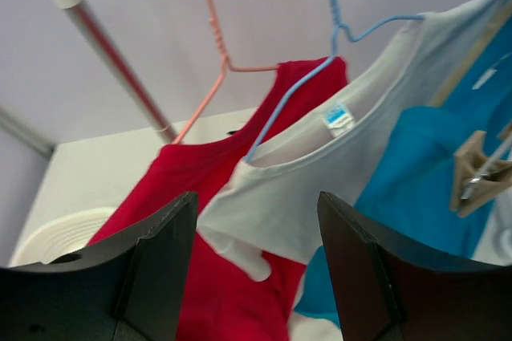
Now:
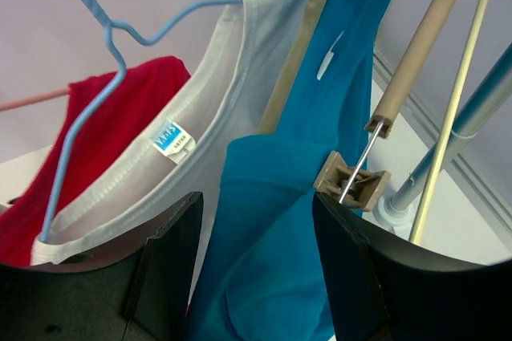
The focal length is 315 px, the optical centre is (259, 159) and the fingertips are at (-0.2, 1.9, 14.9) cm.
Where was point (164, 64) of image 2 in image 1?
[333, 63]
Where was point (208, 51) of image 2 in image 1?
[383, 54]
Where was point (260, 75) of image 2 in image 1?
[418, 82]
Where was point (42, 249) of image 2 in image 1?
[243, 167]
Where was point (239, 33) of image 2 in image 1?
[412, 43]
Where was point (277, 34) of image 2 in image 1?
[441, 50]
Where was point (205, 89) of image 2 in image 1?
[371, 84]
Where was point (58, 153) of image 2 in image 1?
[273, 106]
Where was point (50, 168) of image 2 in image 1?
[260, 116]
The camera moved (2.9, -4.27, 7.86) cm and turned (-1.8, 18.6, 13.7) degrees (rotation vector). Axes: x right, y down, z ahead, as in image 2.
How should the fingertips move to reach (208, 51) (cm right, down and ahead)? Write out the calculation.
Match in image 1: (383, 54)
Lens distortion: small
With the camera's turn undone = (383, 54) rotated by (1.8, -18.6, -13.7) degrees = (249, 36)
Parallax in x = 249 - 208 = 41 px
Pixels from centre = 249 - 259 = -10 px
Depth = (focal length * move right - pixels from centre * move ahead) / parallax = (315 * 2.9 - (-10) * 7.86) / 41 = (913.5 - (-78.6)) / 41 = 992.1 / 41 = 24.2 cm
Right of the camera = (x - centre x) * depth / focal length = (208 - 259) * 24.2 / 315 = -3.9 cm
Down from the camera = (y - centre y) * depth / focal length = (51 - 159) * 24.2 / 315 = -8.3 cm
Offset = (right, down, depth) - fingertips = (-3.9, -8.3, 24.2) - (-0.2, 1.9, 14.9) = (-3.7, -10.2, 9.3) cm
Would closing now pinch that exact spot? no
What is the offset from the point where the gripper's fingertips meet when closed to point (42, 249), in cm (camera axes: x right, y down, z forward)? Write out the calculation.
Match in image 1: (243, 167)
Lens distortion: small
With the camera's turn undone = (243, 167) rotated by (1.8, -18.6, -13.7) degrees = (137, 174)
Parallax in x = 137 - 42 = 95 px
Pixels from centre = 137 - 259 = -122 px
Depth = (focal length * move right - pixels from centre * move ahead) / parallax = (315 * 2.9 - (-122) * 7.86) / 95 = (913.5 - (-958.92)) / 95 = 1872.42 / 95 = 19.7 cm
Right of the camera = (x - centre x) * depth / focal length = (42 - 259) * 19.7 / 315 = -13.6 cm
Down from the camera = (y - centre y) * depth / focal length = (249 - 159) * 19.7 / 315 = 5.6 cm
Offset = (right, down, depth) - fingertips = (-13.6, 5.6, 19.7) - (-0.2, 1.9, 14.9) = (-13.4, 3.7, 4.8) cm
Would closing now pinch that exact spot? no
